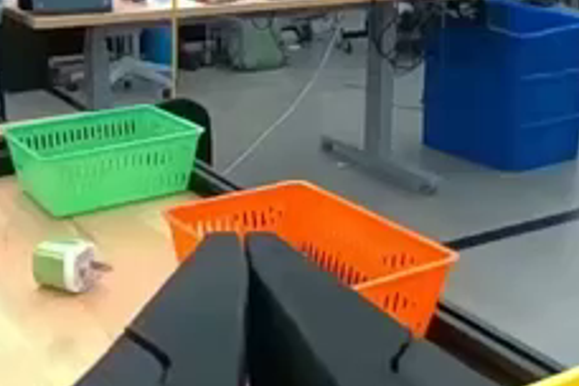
Estimate the actual length of the green tray at x=100, y=158.

roughly 0.154 m

What's the depth to the green tray at x=100, y=158?

roughly 0.678 m

